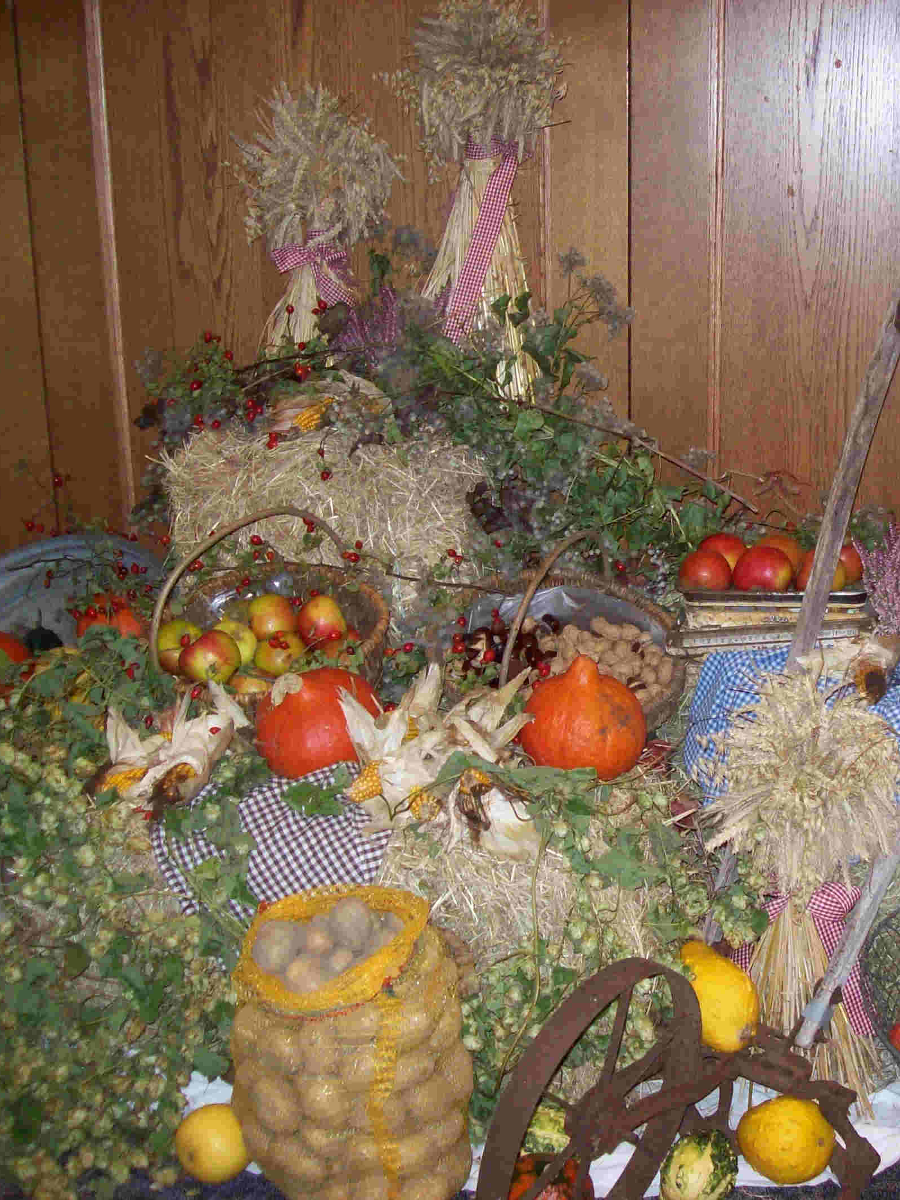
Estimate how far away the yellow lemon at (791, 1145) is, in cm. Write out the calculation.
Opposite edges: (736, 1138), (835, 1138)
Real span ≈ 13.9 cm
Span in pixels = 835 − 736 = 99 px
Focal length ≈ 1660 px
Depth = focal length × real span / span in pixels = 1660 × 13.9 / 99 = 233.1 cm
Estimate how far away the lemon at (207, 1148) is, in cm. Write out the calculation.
Opposite edges: (212, 1103), (212, 1184)
Real span ≈ 11.2 cm
Span in pixels = 1184 − 1103 = 81 px
Depth = focal length × real span / span in pixels = 1660 × 11.2 / 81 = 229.5 cm
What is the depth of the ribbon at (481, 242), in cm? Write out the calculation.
Opposite edges: (481, 146), (454, 343)
Real span ≈ 34.8 cm
Span in pixels = √((481 − 454)² + (343 − 146)²) = 199 px
Depth = focal length × real span / span in pixels = 1660 × 34.8 / 199 = 290.3 cm
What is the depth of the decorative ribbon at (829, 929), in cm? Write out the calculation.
Opposite edges: (858, 887), (858, 1033)
Real span ≈ 21.2 cm
Span in pixels = 1033 − 887 = 146 px
Depth = focal length × real span / span in pixels = 1660 × 21.2 / 146 = 241.0 cm
